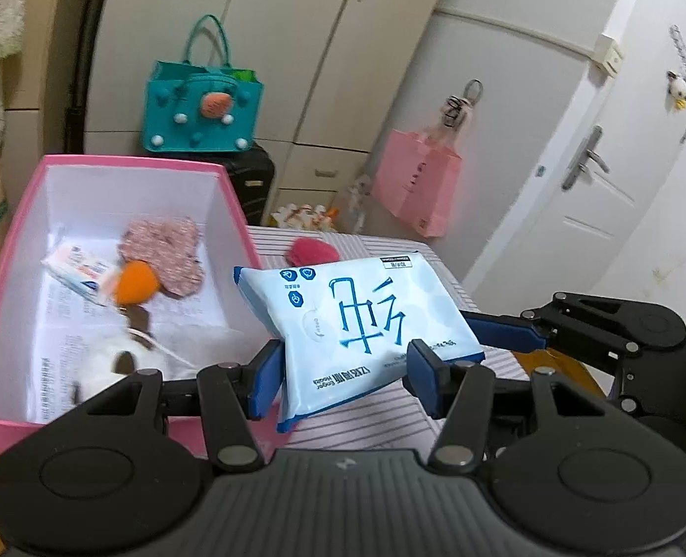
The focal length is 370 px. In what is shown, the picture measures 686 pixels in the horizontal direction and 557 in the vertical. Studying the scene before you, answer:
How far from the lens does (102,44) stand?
0.655 metres

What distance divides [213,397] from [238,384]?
0.022m

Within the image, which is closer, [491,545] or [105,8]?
[491,545]

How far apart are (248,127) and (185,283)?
687mm

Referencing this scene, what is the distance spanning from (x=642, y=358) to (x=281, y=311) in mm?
177

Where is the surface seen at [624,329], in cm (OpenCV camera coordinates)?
(14.9, 2.9, 15.3)

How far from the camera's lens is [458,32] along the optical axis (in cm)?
101.4

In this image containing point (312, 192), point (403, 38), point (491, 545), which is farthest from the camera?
point (312, 192)

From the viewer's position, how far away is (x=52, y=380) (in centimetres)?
22.6

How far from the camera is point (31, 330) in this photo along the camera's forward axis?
0.772 feet

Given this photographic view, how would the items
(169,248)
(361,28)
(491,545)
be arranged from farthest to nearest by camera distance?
(361,28)
(169,248)
(491,545)

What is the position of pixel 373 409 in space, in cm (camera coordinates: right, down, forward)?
(3.1, 13.0, 35.0)

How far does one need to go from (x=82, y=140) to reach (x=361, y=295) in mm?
1064

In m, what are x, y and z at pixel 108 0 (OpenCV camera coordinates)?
(-0.590, -0.686, 0.577)

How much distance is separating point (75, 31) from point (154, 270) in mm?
1100

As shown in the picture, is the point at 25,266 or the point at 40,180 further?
the point at 40,180

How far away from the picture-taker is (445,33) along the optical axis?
1060 mm

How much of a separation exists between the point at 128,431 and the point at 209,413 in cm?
2.0

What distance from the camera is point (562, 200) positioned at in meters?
0.971

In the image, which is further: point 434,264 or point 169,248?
point 434,264

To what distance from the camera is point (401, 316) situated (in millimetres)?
186

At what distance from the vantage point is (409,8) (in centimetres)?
100.4

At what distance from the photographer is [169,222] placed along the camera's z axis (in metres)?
0.382
